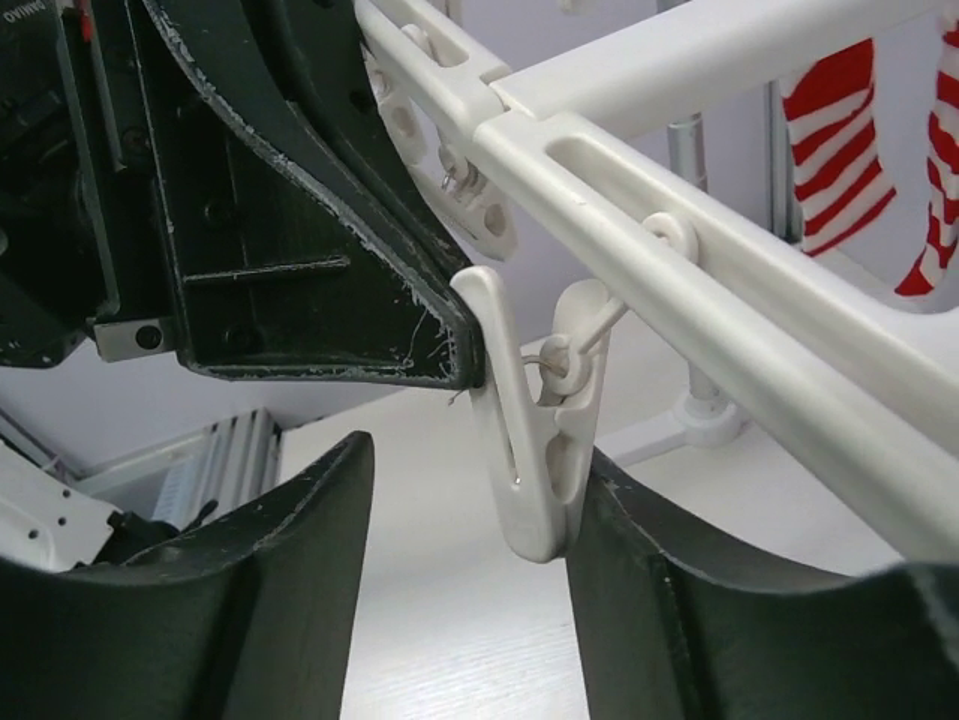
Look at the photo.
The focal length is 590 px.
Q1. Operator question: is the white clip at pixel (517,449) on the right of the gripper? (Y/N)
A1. Y

